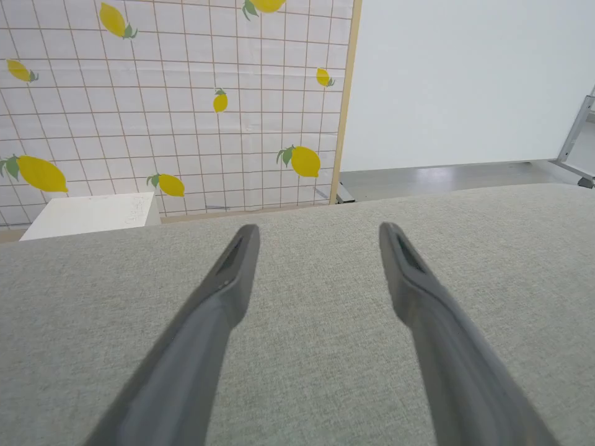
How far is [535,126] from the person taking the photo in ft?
3.854

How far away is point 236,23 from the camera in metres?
0.589

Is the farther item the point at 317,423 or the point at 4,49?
the point at 4,49

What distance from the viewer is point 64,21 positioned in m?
0.520

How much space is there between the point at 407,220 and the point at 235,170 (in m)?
0.553

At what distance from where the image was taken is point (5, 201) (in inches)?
26.42

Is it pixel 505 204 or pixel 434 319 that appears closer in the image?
pixel 434 319

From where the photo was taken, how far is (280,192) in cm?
83.5

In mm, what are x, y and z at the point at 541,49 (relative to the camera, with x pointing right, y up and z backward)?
(852, 608, -980)

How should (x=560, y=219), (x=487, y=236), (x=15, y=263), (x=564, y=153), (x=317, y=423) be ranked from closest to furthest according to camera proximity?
1. (x=317, y=423)
2. (x=15, y=263)
3. (x=487, y=236)
4. (x=560, y=219)
5. (x=564, y=153)

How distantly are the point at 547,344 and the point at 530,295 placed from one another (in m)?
0.044

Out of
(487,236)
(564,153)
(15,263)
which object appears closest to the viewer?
(15,263)

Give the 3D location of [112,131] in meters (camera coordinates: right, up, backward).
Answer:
(-0.395, 0.197, -0.645)

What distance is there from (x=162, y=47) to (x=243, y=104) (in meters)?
0.190

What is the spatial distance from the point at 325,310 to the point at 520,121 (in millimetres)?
1364

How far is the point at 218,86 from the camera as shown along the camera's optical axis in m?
0.647

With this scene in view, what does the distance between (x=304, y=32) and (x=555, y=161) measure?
54.80 inches

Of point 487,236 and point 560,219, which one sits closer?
point 487,236

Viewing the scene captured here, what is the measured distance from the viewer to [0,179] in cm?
64.3

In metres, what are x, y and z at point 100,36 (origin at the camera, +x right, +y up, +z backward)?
(-0.365, 0.346, -0.546)

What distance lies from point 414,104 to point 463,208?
30.74 inches

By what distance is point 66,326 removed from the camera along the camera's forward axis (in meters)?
0.176

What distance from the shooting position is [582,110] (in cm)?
116.5
